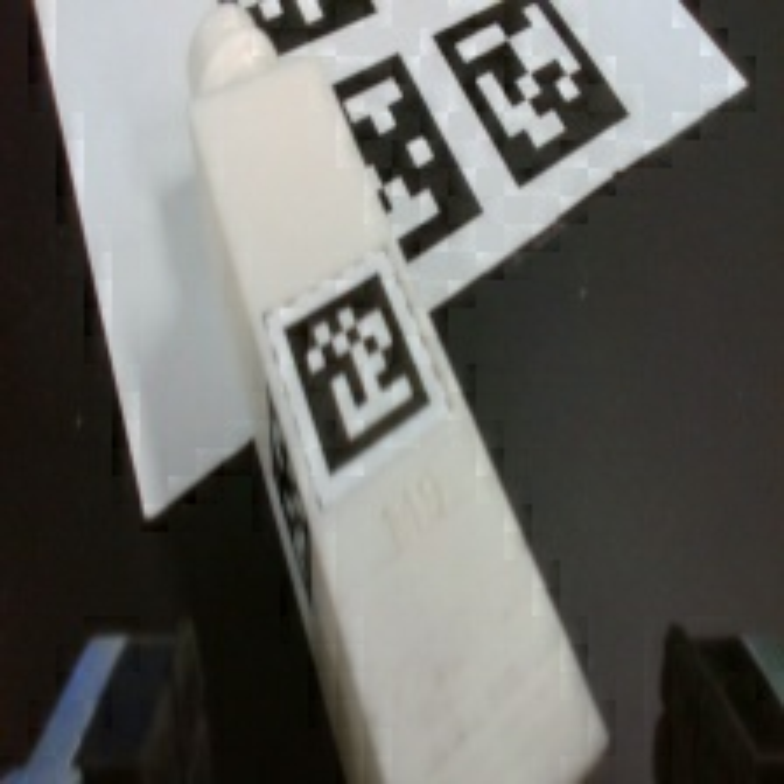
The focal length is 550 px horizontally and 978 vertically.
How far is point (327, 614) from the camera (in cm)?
8.8
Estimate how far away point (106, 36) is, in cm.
17.3
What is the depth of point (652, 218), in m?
0.168
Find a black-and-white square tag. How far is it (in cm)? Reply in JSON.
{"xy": [358, 372], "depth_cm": 9.8}
